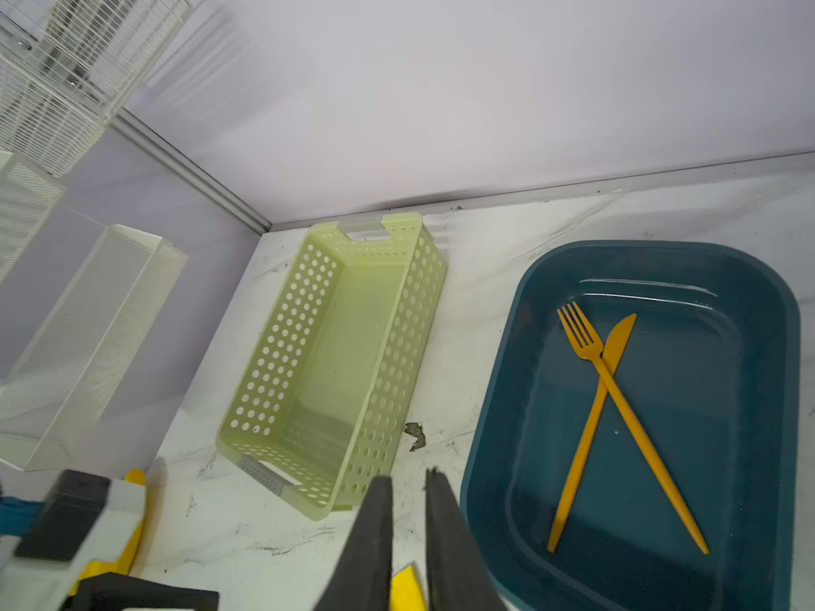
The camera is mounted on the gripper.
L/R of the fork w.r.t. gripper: right
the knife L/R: right
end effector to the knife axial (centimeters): 18
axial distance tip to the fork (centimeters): 19
